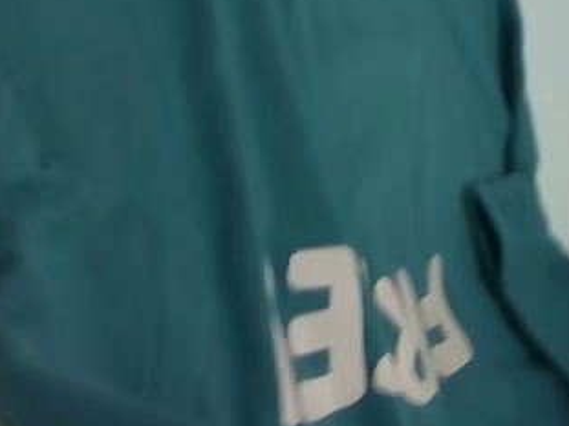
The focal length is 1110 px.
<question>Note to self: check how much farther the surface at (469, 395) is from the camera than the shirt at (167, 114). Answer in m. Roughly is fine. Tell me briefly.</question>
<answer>Approximately 0.15 m.</answer>
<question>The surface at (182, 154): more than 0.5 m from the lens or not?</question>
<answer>No</answer>
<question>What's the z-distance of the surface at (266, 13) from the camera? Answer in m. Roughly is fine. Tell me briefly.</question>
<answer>I'd say 0.37 m.</answer>
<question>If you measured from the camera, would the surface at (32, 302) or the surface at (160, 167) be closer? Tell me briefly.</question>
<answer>That would be the surface at (32, 302).</answer>
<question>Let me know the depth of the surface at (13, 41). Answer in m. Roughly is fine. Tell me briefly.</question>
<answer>That's 0.27 m.</answer>
